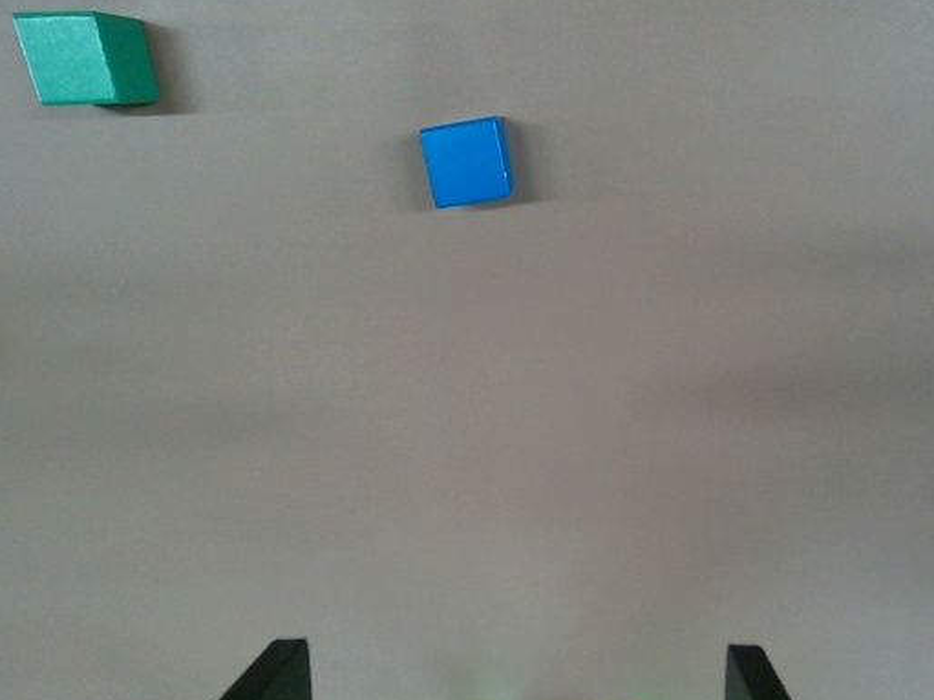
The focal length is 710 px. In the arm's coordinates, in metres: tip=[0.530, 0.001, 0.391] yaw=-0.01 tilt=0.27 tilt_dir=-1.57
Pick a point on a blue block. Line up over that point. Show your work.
Blue block: pixel (468, 167)
Going straight down, the gripper lands at: (550, 285)
Offset right in the picture ≈ -0.051 m
Offset up in the picture ≈ 0.088 m
Picture right, in the arm's axes = (cos(yaw), sin(yaw)) = (cos(-0.01), sin(-0.01)) = (1.000, -0.010)
Picture up, in the arm's axes = (-sin(yaw), cos(yaw)) = (0.010, 1.000)
Move = offset right × picture right + offset up × picture up = -0.051 × (1.000, -0.010) + 0.088 × (0.010, 1.000) = (-0.050, 0.089) m
Target = tip + move = (0.530, 0.001) + (-0.050, 0.089) = (0.480, 0.090) m
Length of the move = √((-0.050)² + 0.089²) = 0.102 m
Lined up before moving (within 0.02 m)? 0.102 ≥ 0.02, so no
